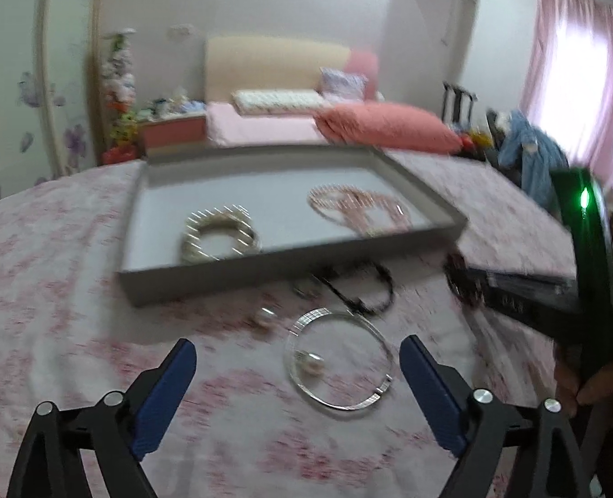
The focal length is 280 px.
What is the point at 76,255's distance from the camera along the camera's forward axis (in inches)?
7.68

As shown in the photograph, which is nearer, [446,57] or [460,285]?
[460,285]

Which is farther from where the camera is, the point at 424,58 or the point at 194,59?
the point at 424,58

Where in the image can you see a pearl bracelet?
(220,240)

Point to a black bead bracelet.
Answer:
[362,287]

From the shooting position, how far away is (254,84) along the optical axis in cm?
188.7

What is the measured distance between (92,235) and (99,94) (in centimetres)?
209.4

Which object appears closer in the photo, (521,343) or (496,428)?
(496,428)

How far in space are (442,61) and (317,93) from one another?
1.625 m

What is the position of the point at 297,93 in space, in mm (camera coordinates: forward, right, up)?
(1943, -66, 1232)

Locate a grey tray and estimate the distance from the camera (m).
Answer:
(253, 269), 0.185 m

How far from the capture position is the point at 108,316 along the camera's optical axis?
0.517 feet

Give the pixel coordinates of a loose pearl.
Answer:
(266, 315)

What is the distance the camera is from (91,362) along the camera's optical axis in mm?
128

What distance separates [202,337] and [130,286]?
2.33 inches

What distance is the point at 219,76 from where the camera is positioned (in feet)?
5.729

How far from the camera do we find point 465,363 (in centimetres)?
16.7

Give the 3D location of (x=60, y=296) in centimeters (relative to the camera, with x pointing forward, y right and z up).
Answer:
(15.9, -20.3, -3.5)

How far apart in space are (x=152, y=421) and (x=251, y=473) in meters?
0.076

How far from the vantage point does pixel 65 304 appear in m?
0.155

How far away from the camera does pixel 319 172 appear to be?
0.367 meters
